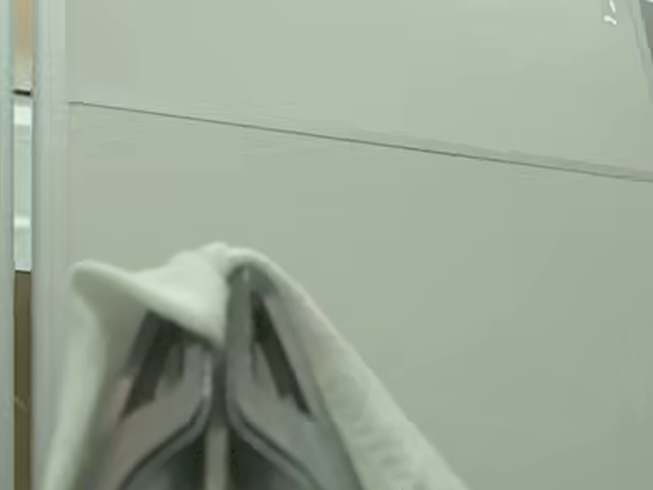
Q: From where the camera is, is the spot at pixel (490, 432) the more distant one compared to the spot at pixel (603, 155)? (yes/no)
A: no
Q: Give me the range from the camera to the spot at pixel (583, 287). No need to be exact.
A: about 100 centimetres
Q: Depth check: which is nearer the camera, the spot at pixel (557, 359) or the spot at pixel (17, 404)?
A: the spot at pixel (17, 404)
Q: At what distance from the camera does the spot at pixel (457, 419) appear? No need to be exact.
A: about 85 centimetres
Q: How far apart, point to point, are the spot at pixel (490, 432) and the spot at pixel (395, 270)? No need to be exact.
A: about 19 centimetres
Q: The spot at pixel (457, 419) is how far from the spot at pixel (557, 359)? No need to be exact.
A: about 17 centimetres
